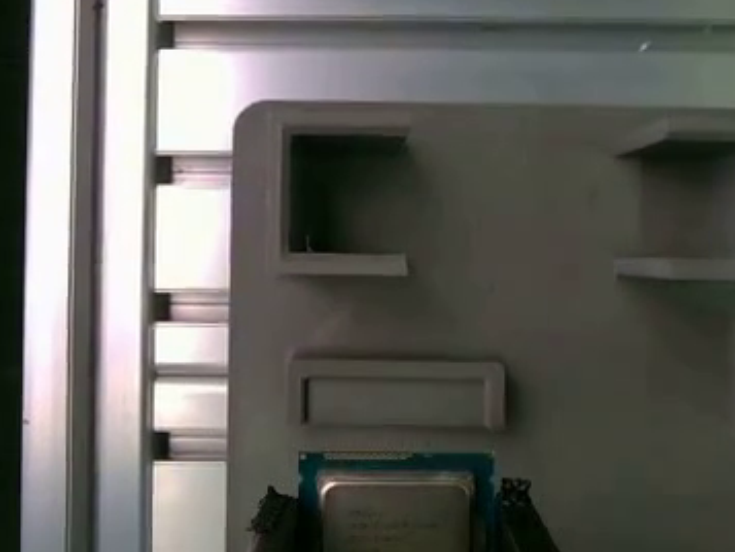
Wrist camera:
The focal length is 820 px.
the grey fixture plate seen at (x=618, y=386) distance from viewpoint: 9.1 inches
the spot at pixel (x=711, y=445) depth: 9.2 inches
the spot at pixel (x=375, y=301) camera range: 9.0 inches
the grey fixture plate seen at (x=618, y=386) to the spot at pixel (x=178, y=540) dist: 5.2 inches
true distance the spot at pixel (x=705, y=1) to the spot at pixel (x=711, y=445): 5.0 inches
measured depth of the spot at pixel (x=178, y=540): 9.4 inches
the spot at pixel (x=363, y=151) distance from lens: 8.8 inches
